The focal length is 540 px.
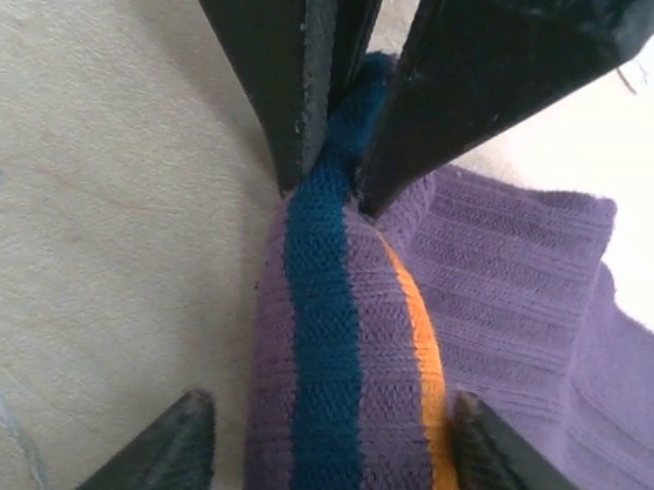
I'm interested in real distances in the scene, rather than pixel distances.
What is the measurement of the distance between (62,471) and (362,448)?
0.170ft

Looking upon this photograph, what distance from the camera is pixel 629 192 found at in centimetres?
23.9

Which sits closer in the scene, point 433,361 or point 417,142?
point 417,142

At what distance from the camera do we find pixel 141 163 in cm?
11.1

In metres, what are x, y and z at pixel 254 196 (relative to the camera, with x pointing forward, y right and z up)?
(0.125, -0.017, 0.011)

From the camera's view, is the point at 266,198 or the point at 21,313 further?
the point at 266,198

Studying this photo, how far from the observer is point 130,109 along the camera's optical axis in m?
0.111

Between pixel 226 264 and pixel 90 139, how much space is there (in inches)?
1.46

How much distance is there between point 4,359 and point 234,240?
49 mm

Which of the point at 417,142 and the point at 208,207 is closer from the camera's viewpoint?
the point at 417,142

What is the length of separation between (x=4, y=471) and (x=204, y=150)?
0.231ft

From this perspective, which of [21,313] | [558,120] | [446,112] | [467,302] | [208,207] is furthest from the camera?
[558,120]

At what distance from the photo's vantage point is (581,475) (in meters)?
0.166

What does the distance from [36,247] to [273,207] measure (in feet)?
0.167

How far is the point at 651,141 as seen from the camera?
0.864ft

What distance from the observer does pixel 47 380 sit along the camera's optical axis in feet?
0.308

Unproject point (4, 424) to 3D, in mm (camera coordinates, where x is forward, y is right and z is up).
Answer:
(89, -53, -30)

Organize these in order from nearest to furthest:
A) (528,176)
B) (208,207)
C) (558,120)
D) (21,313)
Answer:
(21,313) < (208,207) < (528,176) < (558,120)

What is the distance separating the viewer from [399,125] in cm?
7.2

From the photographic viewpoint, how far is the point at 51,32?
0.344 ft

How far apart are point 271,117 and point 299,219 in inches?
0.91

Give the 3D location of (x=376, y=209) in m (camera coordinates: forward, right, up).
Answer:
(0.101, 0.009, 0.007)

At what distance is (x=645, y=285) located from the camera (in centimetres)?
23.1
